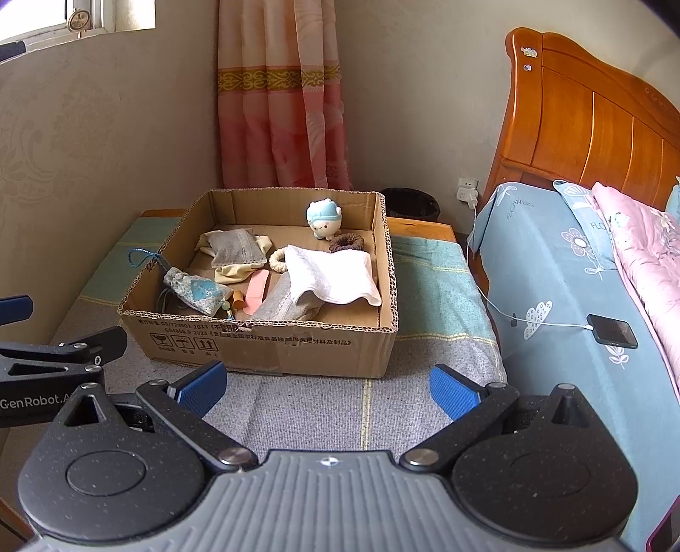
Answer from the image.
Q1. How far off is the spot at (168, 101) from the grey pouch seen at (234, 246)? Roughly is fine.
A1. 0.43 m

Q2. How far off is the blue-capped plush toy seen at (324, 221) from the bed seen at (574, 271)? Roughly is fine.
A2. 0.66 m

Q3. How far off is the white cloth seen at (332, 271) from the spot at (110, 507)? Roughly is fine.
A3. 0.32 m

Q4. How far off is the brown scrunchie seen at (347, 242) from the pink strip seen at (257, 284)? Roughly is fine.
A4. 0.14 m

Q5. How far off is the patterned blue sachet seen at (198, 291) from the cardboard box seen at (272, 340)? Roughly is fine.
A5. 0.12 m

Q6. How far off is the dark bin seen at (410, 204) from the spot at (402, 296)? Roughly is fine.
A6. 0.95 m

